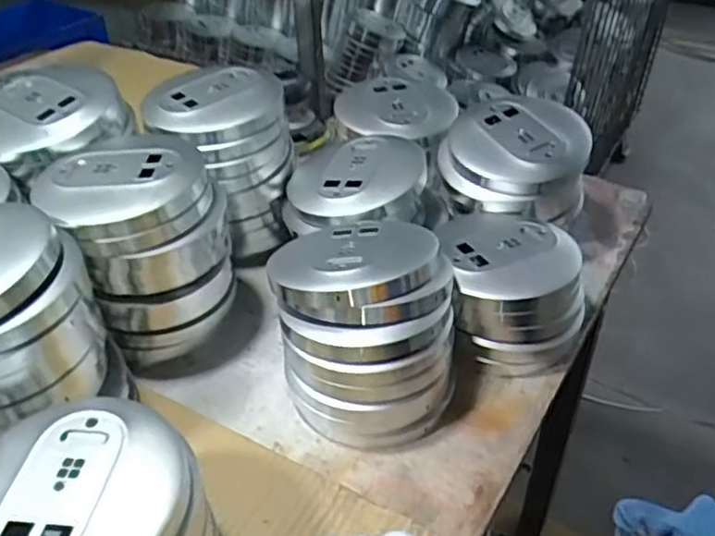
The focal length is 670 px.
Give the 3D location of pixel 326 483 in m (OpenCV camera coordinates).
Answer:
(-0.024, 0.162, 0.504)

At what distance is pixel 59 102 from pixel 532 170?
0.43 metres

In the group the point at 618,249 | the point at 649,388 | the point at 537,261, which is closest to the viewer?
the point at 537,261

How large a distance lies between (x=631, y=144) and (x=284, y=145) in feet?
5.85

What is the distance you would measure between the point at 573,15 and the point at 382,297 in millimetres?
1342

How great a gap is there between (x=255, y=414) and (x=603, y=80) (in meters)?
1.35

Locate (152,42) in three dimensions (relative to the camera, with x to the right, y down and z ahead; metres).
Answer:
(-0.509, -0.561, 1.668)

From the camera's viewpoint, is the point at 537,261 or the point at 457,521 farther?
the point at 537,261

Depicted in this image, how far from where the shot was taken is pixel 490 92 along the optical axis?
55.41 inches

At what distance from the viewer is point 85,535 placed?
36.2cm

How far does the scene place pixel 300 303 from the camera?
0.49 m

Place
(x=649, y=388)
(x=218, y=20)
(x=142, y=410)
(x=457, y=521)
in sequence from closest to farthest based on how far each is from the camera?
(x=142, y=410) → (x=457, y=521) → (x=649, y=388) → (x=218, y=20)

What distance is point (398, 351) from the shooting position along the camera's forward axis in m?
0.49

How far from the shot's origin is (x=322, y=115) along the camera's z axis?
0.91 meters

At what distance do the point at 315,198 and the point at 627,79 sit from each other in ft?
5.02

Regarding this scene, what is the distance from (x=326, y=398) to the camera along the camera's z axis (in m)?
0.51

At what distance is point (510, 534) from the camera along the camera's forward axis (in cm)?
116.8

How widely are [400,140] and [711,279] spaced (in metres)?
1.29

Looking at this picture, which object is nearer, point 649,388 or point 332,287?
point 332,287

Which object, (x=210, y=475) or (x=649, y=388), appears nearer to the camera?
(x=210, y=475)

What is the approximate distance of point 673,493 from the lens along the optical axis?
1.25m

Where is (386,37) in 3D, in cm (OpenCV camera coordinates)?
(5.9, -47.8, 139.9)

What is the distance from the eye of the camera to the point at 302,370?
0.52 metres
